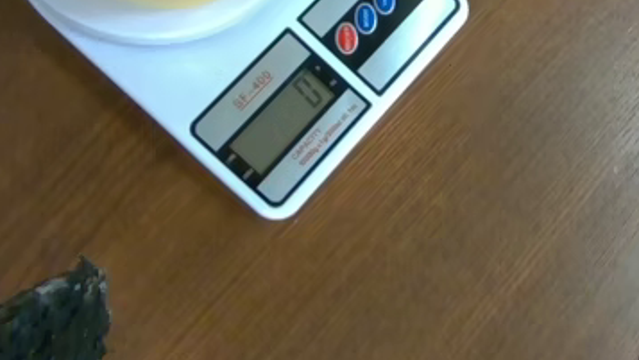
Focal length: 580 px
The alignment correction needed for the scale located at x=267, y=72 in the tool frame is 5.6 centimeters to the left and 3.7 centimeters down.
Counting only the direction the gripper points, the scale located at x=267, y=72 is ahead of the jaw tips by 18.6 centimeters.
